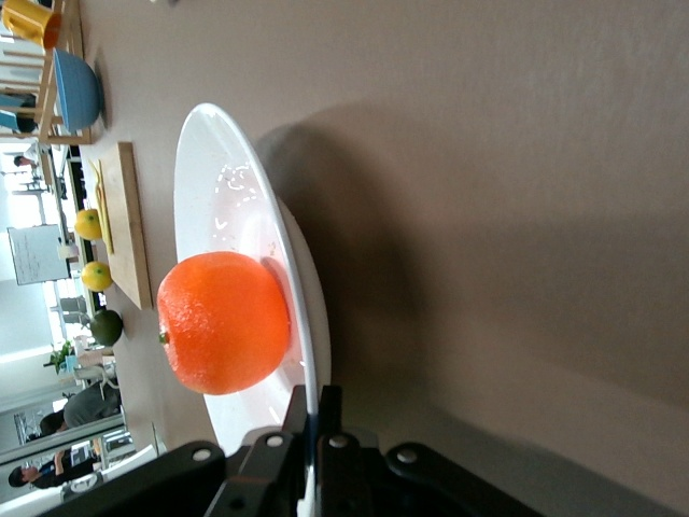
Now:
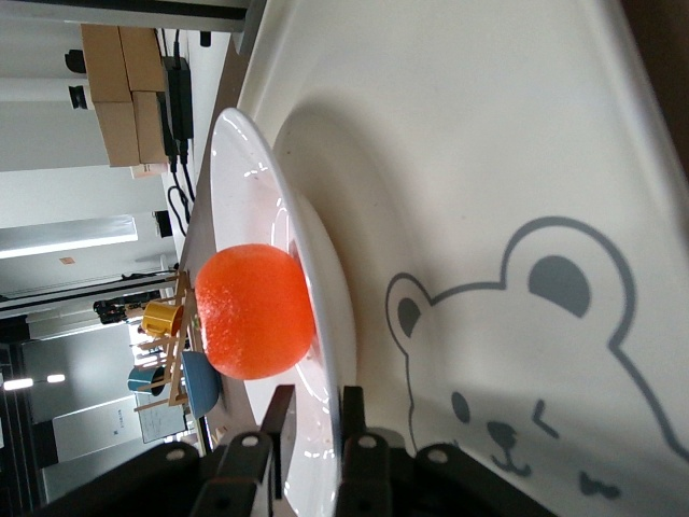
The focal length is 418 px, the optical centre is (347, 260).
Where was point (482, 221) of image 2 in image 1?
out of view
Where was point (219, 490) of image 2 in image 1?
on the gripper
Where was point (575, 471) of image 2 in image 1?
out of view
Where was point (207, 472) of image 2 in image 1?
on the gripper
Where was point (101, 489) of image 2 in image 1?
on the gripper
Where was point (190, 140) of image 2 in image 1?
out of view
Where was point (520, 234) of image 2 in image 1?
out of view
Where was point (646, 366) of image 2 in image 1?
out of view
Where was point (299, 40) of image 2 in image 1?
out of view
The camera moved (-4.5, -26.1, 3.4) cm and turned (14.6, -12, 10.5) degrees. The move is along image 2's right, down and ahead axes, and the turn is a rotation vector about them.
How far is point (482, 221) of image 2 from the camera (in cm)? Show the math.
In image 1: out of view, so can't triangulate
Depth ≈ 12.3 cm
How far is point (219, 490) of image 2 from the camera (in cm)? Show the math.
In image 1: it moves with the camera, so can't triangulate
Depth ≈ 9.1 cm
